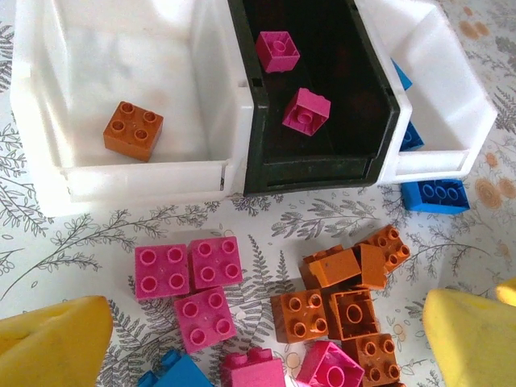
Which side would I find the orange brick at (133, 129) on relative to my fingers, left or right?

left

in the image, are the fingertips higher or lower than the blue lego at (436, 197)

lower

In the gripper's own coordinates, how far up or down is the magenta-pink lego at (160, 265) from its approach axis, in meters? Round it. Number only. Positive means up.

-0.05

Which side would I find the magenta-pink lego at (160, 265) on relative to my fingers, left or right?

left

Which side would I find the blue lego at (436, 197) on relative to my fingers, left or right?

right

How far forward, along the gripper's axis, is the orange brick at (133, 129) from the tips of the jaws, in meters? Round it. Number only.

0.15

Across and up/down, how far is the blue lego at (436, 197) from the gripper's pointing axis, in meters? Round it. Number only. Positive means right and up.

0.17, -0.06

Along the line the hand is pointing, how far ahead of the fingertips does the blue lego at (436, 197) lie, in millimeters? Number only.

201

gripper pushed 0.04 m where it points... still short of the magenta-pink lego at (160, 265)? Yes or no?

yes

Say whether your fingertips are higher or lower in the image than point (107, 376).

higher

